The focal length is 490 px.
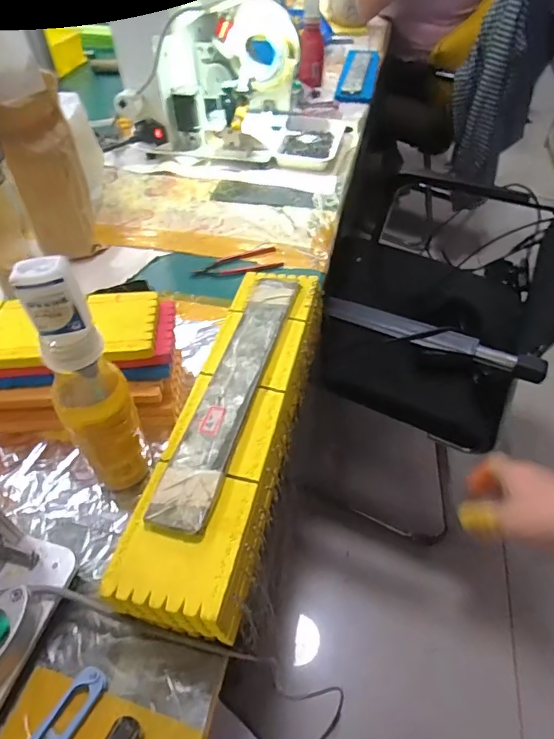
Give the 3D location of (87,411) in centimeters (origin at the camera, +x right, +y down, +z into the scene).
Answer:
(-13.8, 3.1, 35.6)

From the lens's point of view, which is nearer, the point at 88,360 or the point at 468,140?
the point at 88,360

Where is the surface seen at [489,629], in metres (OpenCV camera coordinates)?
(0.464, 0.569, 1.065)

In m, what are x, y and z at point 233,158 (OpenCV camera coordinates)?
(-0.077, -0.371, 0.856)

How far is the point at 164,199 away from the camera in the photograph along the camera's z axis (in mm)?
789

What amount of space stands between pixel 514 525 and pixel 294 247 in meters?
0.446

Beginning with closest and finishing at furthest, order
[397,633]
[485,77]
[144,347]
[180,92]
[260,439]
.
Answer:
[260,439] → [144,347] → [180,92] → [397,633] → [485,77]

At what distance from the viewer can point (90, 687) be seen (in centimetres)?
31.6

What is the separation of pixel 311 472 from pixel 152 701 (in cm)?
88.9

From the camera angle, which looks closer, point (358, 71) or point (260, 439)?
point (260, 439)

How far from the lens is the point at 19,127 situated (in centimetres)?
53.7

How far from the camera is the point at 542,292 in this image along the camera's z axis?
3.618 feet

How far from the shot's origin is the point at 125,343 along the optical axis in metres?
0.427

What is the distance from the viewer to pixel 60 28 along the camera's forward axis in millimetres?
1219

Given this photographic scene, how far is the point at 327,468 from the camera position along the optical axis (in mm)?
1207

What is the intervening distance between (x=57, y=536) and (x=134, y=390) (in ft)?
0.438

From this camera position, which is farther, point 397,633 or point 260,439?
point 397,633

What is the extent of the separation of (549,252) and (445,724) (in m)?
0.992

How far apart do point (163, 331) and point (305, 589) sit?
2.718ft

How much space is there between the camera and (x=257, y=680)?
0.940 metres

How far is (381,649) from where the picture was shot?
103.4cm

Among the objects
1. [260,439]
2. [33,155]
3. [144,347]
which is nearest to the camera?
[260,439]

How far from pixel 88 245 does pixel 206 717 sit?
0.563 metres
